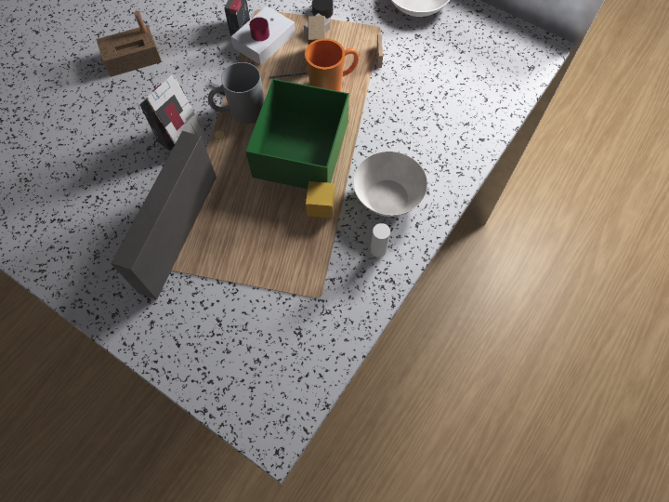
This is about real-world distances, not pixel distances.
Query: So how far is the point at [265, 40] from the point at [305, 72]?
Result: Approx. 10.6 cm.
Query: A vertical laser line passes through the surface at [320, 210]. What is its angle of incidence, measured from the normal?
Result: Approx. 90 degrees.
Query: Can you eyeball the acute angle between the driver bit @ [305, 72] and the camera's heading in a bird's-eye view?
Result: Approx. 81 degrees.
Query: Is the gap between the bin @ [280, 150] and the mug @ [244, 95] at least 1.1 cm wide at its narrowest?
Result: Yes.
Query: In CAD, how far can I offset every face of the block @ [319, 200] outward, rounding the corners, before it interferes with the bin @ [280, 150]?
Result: Approx. 0.5 cm.
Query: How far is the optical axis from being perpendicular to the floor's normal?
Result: Approx. 65 degrees.
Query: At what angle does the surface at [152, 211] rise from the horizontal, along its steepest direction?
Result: Approx. 0 degrees.
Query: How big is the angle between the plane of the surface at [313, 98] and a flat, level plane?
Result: Approx. 90 degrees.
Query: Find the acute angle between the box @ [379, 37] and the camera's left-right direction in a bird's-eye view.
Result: Approx. 90 degrees.
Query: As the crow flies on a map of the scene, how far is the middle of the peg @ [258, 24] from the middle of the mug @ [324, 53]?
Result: Approx. 17.6 cm.
